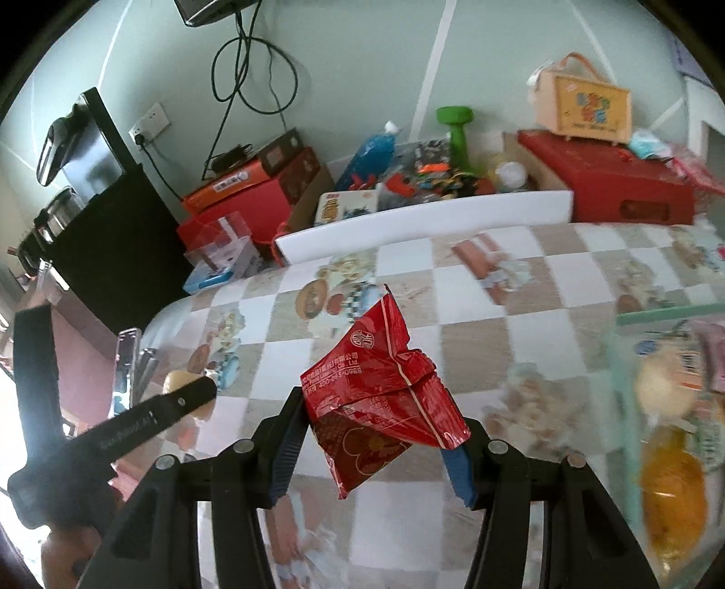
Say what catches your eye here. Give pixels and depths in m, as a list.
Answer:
- crumpled red snack packet (385, 394): 0.095 m
- desk (521, 345): 0.203 m

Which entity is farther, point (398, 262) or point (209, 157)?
point (209, 157)

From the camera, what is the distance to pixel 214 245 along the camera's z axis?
404mm

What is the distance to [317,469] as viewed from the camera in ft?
0.626

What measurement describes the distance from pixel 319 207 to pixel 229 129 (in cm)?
35.4

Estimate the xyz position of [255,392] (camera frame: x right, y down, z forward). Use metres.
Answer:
(-0.111, 0.072, 0.255)

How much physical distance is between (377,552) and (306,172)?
0.604 meters

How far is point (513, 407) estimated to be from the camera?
176 mm

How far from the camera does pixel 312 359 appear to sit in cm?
25.9

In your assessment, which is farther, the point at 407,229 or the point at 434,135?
the point at 434,135

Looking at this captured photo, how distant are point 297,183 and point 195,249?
0.742ft

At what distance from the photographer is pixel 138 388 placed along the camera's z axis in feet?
1.010

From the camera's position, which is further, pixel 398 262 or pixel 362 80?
pixel 362 80

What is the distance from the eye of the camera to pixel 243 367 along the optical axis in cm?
28.0

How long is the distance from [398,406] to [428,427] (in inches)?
0.51

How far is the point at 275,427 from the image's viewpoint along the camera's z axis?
0.274 feet

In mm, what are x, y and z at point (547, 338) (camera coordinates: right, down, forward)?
(150, 15, 198)

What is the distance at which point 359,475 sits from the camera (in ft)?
0.355
